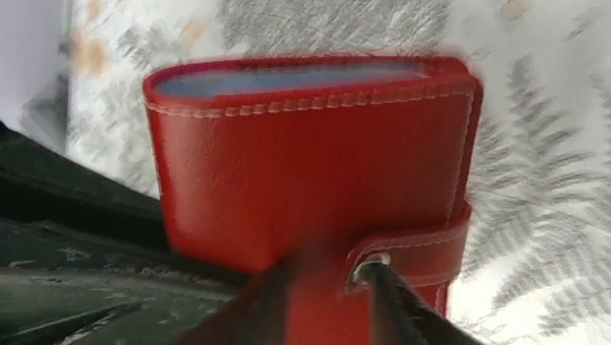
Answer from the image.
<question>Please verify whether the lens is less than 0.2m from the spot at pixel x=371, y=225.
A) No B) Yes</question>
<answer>B)</answer>
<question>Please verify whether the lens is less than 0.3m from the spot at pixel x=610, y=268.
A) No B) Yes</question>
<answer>B)</answer>
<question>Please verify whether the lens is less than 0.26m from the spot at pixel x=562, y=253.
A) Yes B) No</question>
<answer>A)</answer>
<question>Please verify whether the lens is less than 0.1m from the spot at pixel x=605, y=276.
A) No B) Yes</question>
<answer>A)</answer>
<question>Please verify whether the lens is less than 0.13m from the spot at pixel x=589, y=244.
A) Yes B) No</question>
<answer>B)</answer>
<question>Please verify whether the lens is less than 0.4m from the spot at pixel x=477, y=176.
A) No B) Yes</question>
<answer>B)</answer>
